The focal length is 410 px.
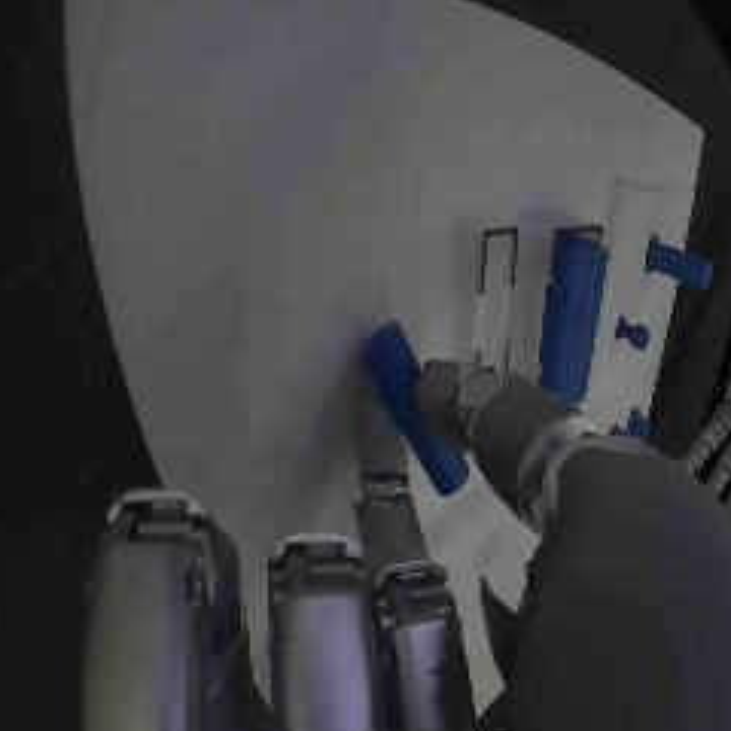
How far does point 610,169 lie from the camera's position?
0.654 feet

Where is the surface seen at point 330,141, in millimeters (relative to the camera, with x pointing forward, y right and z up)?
(120, -12, 53)

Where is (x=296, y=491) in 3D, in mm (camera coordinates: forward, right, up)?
(141, -24, -34)

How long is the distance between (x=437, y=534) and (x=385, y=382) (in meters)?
0.076

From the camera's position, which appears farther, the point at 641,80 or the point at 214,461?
the point at 641,80

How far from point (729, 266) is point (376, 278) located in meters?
0.552

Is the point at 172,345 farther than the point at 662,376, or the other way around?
the point at 662,376

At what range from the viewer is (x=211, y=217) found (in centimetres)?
10.8

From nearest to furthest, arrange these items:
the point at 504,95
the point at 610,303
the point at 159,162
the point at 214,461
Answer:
the point at 159,162
the point at 214,461
the point at 504,95
the point at 610,303

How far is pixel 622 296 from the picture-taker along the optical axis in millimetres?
229

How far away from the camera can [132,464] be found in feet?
0.361

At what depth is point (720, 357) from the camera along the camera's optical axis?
51.8 cm

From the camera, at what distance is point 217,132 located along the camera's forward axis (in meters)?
0.104

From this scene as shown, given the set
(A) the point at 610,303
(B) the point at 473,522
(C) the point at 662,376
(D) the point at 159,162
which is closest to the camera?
(D) the point at 159,162

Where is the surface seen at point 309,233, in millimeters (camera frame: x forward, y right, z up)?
(124, -17, 31)

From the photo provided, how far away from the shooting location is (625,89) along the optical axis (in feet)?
0.627

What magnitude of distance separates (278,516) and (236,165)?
88mm

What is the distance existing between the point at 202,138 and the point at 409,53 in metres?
0.067

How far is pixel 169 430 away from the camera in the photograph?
113 mm

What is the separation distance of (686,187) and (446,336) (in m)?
0.267

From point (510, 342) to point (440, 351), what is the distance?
0.031 metres

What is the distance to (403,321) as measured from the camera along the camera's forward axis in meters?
0.152

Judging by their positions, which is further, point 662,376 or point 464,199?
point 662,376
